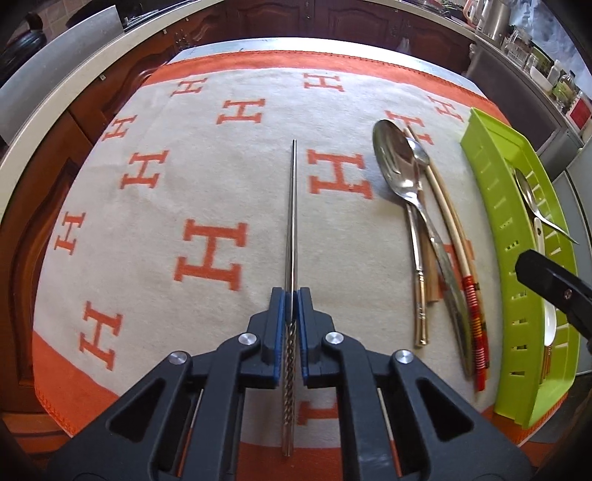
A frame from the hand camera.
The depth of the steel chopstick at pixel (292, 222) is 0.149 m.
In this image, the depth of pixel (124, 120) is roughly 0.217 m.
Between pixel (326, 57) and pixel (454, 384), the nearer to the camera turns out to be pixel (454, 384).
Between pixel (407, 302) and pixel (473, 210), the object deeper in the scene is pixel (473, 210).
In terms of distance to the camera, between pixel (266, 62) and pixel (368, 285) the larger belongs to pixel (266, 62).
